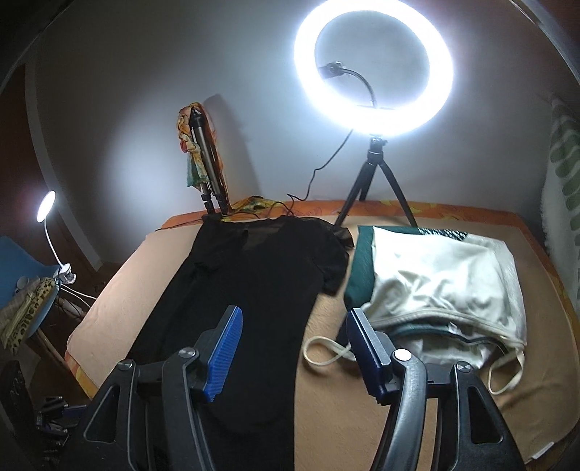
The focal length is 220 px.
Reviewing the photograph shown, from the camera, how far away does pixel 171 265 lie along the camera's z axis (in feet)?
1.528

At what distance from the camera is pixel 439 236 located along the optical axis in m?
0.291

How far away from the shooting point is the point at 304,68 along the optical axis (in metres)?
0.288

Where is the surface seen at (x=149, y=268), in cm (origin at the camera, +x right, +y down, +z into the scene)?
(-35.9, 4.9, 48.6)

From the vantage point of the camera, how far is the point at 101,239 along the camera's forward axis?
3.444 ft

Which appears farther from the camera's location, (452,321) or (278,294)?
(278,294)

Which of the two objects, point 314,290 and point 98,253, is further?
point 98,253

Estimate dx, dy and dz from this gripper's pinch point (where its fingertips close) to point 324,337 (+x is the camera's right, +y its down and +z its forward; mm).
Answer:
(42, 72, 129)

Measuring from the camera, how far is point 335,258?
13.93 inches

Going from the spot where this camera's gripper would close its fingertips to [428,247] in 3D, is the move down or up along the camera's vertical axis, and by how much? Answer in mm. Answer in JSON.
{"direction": "up", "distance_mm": 38}

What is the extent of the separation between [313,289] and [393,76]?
1.422ft

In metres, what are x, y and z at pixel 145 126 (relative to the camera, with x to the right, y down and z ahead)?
(-0.455, -0.386, 0.518)

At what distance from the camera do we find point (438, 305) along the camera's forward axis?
0.691ft

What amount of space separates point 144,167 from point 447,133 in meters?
0.909

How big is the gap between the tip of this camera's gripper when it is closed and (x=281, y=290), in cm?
19.6

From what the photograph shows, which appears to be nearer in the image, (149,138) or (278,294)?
(278,294)

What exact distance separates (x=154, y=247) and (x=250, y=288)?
1.353 ft

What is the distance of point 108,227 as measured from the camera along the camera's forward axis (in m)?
0.943

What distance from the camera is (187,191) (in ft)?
2.173

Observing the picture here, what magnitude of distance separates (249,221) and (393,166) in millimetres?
368

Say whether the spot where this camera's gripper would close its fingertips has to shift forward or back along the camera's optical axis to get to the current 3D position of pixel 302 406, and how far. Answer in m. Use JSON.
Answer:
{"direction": "forward", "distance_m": 0.065}

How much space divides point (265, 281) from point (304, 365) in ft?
0.487

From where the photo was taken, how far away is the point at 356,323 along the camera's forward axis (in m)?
0.097

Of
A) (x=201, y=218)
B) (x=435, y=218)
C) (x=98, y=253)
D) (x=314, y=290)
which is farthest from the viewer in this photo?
(x=98, y=253)

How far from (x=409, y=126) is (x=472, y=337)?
0.323m

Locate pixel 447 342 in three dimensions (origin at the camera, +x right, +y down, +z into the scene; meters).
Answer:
(0.182, 0.108, 0.194)

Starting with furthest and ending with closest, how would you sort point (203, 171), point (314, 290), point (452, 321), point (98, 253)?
point (98, 253)
point (203, 171)
point (314, 290)
point (452, 321)
